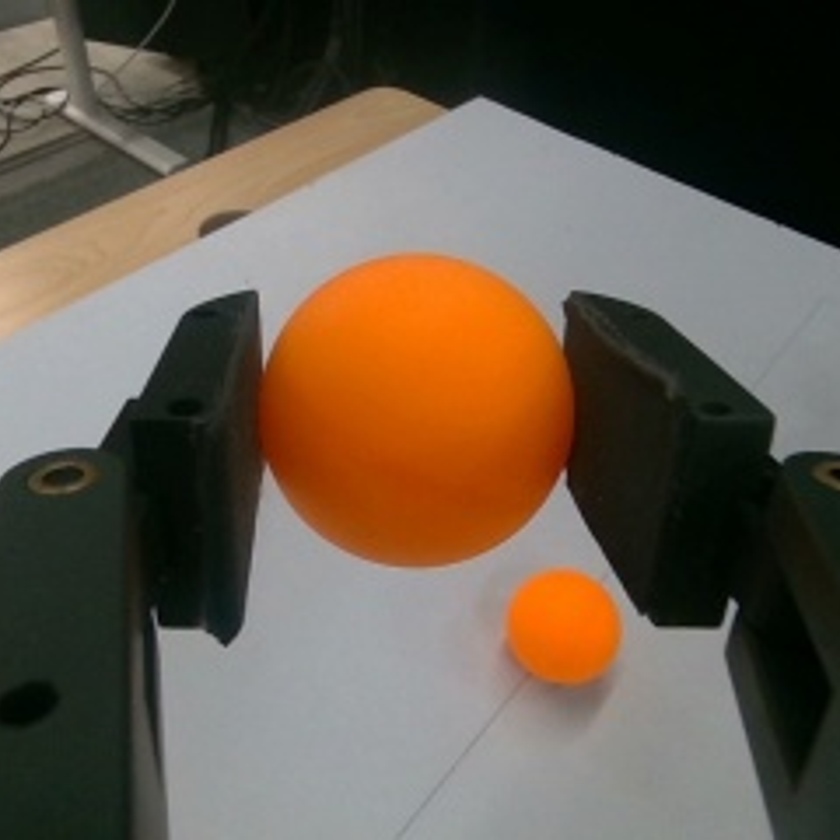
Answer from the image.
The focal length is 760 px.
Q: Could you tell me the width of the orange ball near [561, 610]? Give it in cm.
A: 3.8 cm
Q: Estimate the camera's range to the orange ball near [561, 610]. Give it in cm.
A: 26.0 cm
